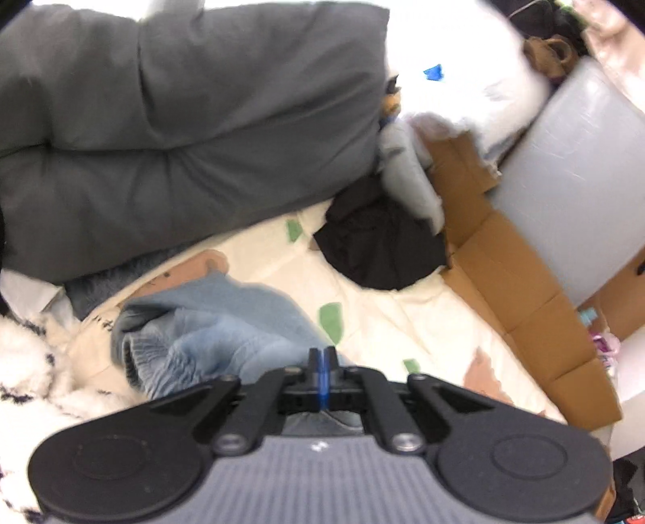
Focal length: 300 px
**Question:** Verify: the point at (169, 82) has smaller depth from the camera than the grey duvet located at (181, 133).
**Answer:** Yes.

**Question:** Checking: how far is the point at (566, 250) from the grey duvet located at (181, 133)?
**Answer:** Around 884 millimeters.

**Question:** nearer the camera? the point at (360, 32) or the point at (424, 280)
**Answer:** The point at (360, 32).

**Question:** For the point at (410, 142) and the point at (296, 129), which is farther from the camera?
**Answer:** The point at (410, 142).

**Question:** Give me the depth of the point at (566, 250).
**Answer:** Around 581 millimeters.

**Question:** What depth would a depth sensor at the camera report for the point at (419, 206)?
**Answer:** Around 565 millimeters.

